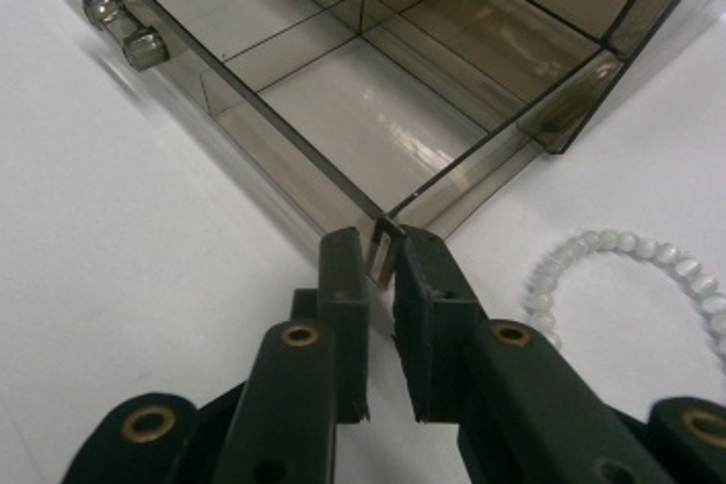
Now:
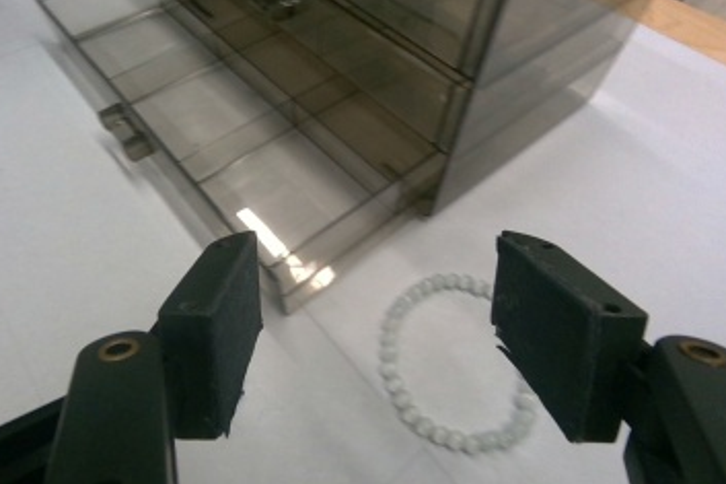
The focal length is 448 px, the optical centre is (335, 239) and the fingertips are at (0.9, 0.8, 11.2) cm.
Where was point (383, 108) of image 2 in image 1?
out of view
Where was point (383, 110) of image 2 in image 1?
out of view
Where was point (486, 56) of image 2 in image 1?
out of view
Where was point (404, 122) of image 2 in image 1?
[548, 10]
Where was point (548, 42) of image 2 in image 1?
out of view
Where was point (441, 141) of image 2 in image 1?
[616, 32]
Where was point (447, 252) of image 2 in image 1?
[590, 202]
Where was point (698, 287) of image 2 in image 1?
out of view
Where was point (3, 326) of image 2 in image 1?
out of view
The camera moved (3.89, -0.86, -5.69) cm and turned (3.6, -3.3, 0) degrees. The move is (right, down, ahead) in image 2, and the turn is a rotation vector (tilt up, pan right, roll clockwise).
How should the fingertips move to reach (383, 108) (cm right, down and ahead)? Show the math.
Match in image 1: out of view, so can't triangulate
Estimated depth ≈ 18.6 cm
Right of the camera = (x − centre x) × depth / focal length = (383 − 335) × 18.6 / 448 = 2.0 cm
Down from the camera = (y − centre y) × depth / focal length = (108 − 239) × 18.6 / 448 = -5.4 cm
From the fingertips = (right, down, depth) − fingertips = (2.0, -5.4, 18.6) − (0.9, 0.8, 11.2) = (1.1, -6.2, 7.4) cm
Between the fingers? no
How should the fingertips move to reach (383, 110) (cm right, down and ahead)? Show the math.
Match in image 1: out of view, so can't triangulate
Estimated depth ≈ 18.6 cm
Right of the camera = (x − centre x) × depth / focal length = (383 − 335) × 18.6 / 448 = 2.0 cm
Down from the camera = (y − centre y) × depth / focal length = (110 − 239) × 18.6 / 448 = -5.4 cm
From the fingertips = (right, down, depth) − fingertips = (2.0, -5.4, 18.6) − (0.9, 0.8, 11.2) = (1.1, -6.2, 7.4) cm
Between the fingers? no
